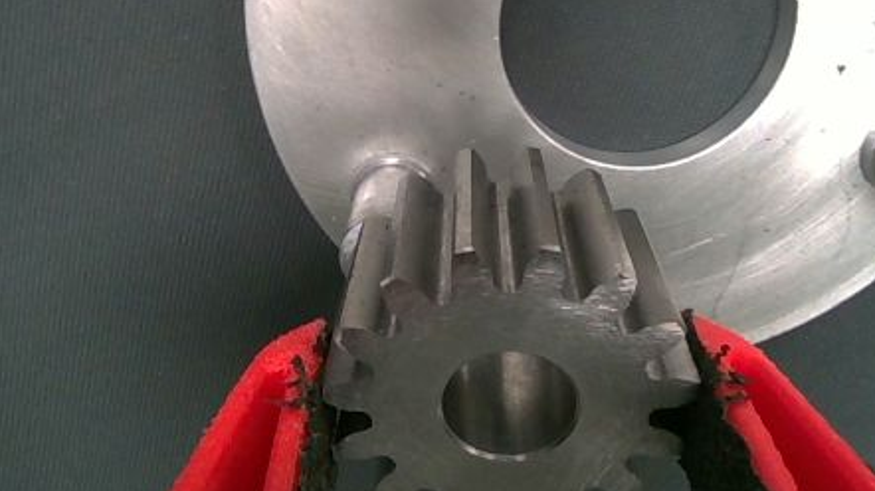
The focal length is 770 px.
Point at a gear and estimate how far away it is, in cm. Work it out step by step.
Pixel: (509, 349)
Opposite edges: (344, 303), (695, 386)
Apparent span = √((695 − 344)² + (386 − 303)²) = 361 px
Actual span ≈ 3.9 cm
Distance = focal length × actual span / apparent span = 770 × 3.9 / 361 = 8.3 cm
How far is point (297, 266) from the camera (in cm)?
15.3
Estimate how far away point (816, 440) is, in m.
0.071
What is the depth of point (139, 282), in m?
0.156
